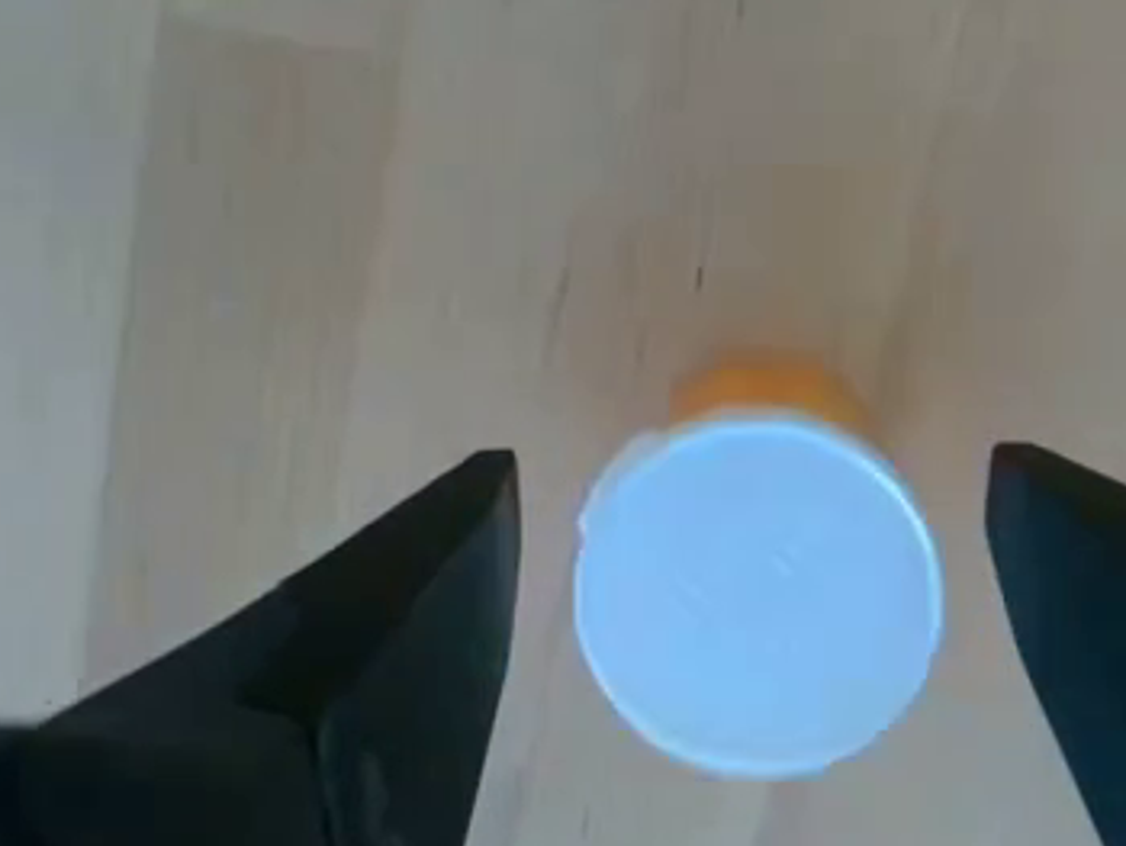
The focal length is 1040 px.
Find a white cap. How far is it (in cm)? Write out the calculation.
Pixel: (757, 567)
Endpoints: (577, 595), (941, 595)
Size in pixels = 941 − 577 = 364 px
Actual size ≈ 4.5 cm
Depth = focal length × actual size ÷ size in pixels = 1040 × 4.5 ÷ 364 = 12.9 cm
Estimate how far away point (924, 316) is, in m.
0.187
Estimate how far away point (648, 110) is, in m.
0.188
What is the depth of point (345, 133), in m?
0.195
